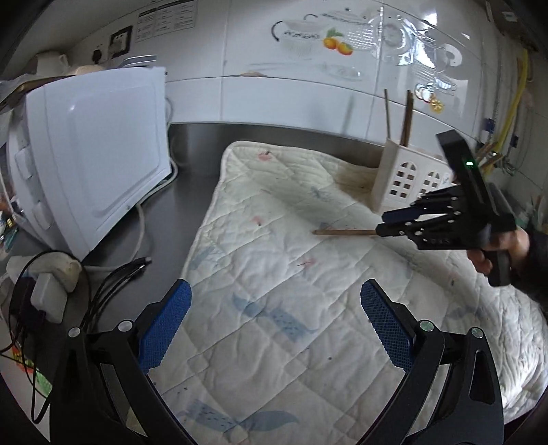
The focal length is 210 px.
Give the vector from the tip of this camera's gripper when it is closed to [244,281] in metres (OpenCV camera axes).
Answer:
(-0.036, 0.033, 0.099)

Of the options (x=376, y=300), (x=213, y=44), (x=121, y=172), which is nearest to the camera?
(x=376, y=300)

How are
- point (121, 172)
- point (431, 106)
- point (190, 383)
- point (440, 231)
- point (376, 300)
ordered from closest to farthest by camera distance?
point (376, 300) → point (190, 383) → point (440, 231) → point (121, 172) → point (431, 106)

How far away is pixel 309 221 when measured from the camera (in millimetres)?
335

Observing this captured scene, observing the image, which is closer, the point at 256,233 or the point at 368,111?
the point at 256,233

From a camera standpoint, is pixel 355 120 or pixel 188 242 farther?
pixel 355 120

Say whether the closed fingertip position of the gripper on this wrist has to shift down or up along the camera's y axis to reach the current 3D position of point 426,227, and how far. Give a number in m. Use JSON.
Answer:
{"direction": "up", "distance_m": 0.029}

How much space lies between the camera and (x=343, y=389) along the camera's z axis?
134 mm

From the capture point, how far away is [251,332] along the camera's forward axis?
7.04 inches

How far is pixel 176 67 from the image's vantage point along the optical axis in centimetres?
34.9

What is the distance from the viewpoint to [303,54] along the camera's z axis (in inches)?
13.00

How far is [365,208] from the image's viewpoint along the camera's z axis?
1.283ft

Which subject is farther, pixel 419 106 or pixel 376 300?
pixel 419 106

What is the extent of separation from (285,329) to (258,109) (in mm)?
416

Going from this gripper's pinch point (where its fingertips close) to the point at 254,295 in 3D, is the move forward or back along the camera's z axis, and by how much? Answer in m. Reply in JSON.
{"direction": "forward", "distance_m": 0.084}

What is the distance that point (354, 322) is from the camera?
192mm

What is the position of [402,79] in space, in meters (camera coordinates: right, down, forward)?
(0.281, -0.317, 0.327)

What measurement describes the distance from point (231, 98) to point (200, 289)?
1.279 ft

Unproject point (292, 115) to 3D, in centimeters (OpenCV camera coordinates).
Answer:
(3.5, -22.8, 41.4)

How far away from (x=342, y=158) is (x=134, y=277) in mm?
444

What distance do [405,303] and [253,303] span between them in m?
0.184

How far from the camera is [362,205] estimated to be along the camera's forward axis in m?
0.401

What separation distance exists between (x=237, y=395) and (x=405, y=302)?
214 millimetres

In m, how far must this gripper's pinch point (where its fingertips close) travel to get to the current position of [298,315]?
0.094

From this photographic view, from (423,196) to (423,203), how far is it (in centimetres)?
2.3

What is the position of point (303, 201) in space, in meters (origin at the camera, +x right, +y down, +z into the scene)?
(0.050, -0.036, 0.383)

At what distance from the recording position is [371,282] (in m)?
0.101
